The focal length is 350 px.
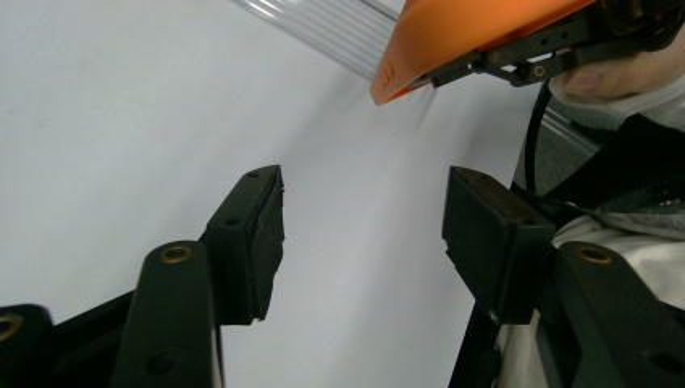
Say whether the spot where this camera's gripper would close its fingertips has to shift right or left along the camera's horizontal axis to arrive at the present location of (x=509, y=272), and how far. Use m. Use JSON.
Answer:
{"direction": "right", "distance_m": 0.027}

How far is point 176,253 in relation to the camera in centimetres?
7.3

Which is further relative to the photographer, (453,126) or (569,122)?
(569,122)

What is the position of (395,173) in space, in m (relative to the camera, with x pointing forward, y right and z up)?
(0.307, 0.046, 0.018)

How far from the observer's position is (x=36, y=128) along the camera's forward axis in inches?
9.85

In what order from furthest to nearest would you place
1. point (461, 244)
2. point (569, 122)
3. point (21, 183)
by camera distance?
1. point (569, 122)
2. point (21, 183)
3. point (461, 244)

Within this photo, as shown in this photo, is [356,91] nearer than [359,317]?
No

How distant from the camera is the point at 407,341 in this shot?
26.4cm

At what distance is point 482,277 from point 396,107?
263 millimetres

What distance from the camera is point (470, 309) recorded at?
28.4 cm

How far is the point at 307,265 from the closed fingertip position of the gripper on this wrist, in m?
0.165

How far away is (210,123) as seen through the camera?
11.11 inches

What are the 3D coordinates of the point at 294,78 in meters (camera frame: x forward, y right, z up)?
(0.314, -0.043, 0.104)

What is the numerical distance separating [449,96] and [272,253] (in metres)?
0.308

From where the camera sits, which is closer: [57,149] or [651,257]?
[57,149]

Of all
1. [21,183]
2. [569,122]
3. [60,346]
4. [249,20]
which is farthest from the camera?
[569,122]

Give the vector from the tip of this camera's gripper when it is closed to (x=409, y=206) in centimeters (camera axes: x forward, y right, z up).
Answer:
(18.9, 4.7, -0.8)

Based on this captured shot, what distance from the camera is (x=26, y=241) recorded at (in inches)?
8.94

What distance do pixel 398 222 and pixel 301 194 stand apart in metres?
0.084

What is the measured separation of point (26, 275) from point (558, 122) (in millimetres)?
1545

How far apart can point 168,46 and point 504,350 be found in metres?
0.390

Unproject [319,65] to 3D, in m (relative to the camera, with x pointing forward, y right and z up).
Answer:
(0.324, -0.022, 0.119)

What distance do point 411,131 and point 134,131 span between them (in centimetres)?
23.0

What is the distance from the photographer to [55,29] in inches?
10.87

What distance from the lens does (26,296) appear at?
218 millimetres

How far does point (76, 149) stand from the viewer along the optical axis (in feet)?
0.827

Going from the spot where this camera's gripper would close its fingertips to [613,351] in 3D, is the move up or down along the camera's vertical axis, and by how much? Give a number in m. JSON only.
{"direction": "down", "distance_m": 0.021}
